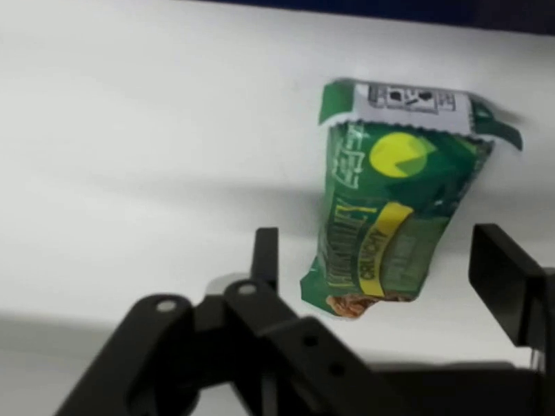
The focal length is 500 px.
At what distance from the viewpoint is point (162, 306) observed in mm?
114

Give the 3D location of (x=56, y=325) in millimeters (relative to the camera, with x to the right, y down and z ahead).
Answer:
(-145, 77, 334)

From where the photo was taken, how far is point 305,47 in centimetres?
13.0

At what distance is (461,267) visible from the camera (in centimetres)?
21.5

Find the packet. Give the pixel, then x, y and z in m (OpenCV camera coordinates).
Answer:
(389, 198), at (0.031, -0.003, 0.140)

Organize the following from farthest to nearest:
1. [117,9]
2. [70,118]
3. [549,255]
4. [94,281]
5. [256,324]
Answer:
[94,281]
[549,255]
[70,118]
[117,9]
[256,324]

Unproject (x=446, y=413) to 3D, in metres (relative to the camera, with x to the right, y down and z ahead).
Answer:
(0.028, 0.035, 0.085)

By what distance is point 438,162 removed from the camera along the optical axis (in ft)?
0.422

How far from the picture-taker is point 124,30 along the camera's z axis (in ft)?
0.433

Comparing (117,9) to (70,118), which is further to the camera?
(70,118)

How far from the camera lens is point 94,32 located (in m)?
0.133

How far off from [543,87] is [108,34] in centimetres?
11.7

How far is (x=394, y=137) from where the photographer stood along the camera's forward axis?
0.125m

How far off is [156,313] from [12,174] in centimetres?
11.8

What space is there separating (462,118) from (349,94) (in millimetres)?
30

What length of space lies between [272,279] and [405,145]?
0.048 meters

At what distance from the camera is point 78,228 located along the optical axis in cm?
22.3

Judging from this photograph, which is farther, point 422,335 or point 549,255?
point 422,335
